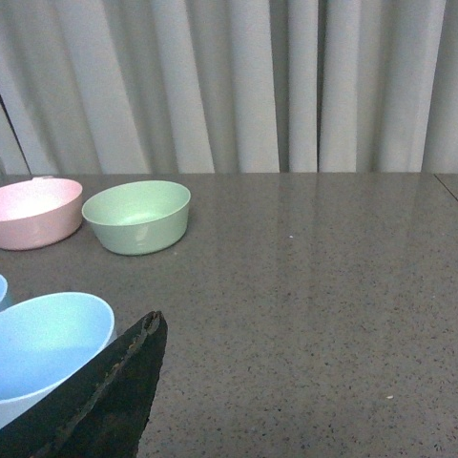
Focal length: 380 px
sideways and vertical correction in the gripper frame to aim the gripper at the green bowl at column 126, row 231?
left 162 mm, then down 119 mm

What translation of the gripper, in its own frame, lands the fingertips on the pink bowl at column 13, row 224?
left 286 mm, then down 120 mm, then forward 269 mm

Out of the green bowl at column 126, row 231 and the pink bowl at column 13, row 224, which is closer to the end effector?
the green bowl

